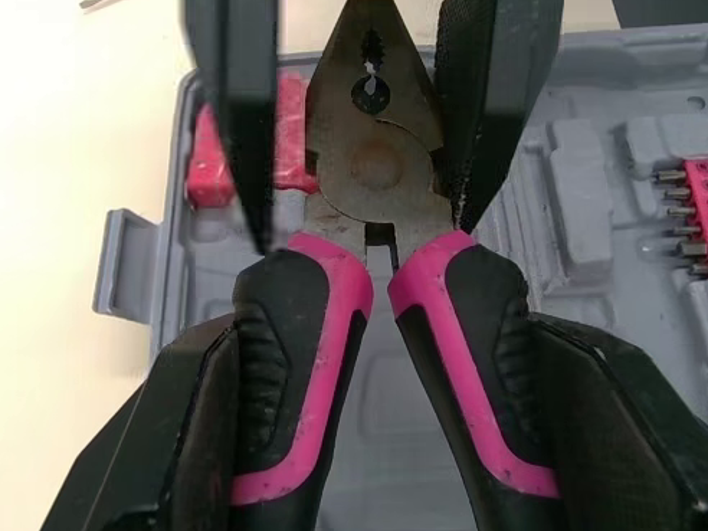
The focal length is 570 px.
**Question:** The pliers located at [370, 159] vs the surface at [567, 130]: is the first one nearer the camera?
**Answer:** yes

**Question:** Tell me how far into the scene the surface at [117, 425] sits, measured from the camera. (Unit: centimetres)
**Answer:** 7cm

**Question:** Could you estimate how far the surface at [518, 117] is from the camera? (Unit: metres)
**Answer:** 0.09m

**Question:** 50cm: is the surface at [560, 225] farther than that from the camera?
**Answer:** no

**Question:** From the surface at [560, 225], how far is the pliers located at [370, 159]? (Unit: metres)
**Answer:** 0.12m

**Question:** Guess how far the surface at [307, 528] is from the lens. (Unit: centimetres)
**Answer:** 8cm

